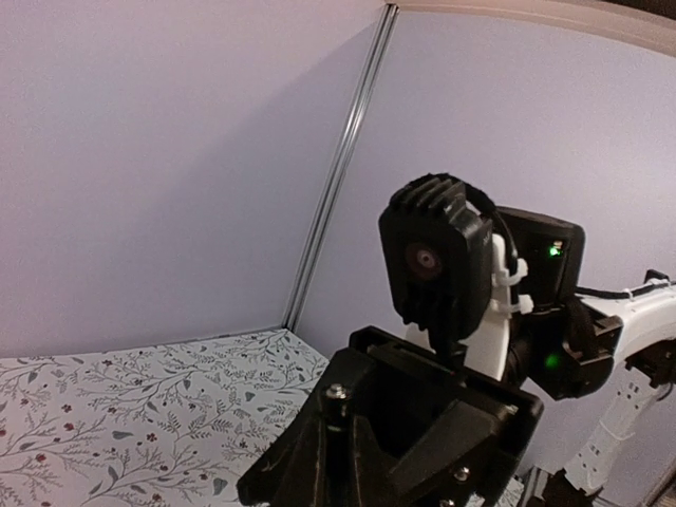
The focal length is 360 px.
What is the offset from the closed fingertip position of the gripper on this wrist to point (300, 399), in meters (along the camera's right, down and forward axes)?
(-0.069, 0.242, 0.568)

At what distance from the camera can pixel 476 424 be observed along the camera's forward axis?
0.114 meters

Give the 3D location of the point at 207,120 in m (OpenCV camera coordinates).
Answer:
(-0.235, -0.236, 0.606)

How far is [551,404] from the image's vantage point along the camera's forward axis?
604mm

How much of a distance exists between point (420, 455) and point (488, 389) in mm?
48

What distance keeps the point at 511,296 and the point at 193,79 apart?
0.605 metres

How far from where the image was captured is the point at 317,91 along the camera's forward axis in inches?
30.85

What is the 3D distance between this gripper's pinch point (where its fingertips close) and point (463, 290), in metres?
0.062

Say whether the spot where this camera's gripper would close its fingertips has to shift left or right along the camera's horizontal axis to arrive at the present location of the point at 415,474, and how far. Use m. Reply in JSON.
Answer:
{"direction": "right", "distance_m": 0.026}

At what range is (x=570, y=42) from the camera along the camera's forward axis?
57.4cm

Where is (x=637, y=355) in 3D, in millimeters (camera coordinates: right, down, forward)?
(379, 133, 329)

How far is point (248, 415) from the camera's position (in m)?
0.565

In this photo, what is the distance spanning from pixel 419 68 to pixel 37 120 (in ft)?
2.648

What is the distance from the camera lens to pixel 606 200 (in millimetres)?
551

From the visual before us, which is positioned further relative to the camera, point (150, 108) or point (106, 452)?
point (150, 108)

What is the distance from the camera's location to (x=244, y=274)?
2.683 feet

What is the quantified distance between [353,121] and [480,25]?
409 millimetres

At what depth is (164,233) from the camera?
24.52 inches

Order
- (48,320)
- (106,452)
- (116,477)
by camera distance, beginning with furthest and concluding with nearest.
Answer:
1. (48,320)
2. (106,452)
3. (116,477)

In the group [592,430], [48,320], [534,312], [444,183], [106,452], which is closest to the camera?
[444,183]

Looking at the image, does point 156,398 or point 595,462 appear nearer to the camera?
point 595,462

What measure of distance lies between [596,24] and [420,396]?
0.837 metres

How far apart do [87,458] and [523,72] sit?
103.1 cm

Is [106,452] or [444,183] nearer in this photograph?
[444,183]

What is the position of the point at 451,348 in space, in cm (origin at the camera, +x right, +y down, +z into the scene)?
(5.0, 4.3, 14.7)

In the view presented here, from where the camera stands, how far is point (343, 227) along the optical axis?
3.014 feet

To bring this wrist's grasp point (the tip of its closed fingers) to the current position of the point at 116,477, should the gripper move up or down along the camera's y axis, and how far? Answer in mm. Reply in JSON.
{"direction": "down", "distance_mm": 240}
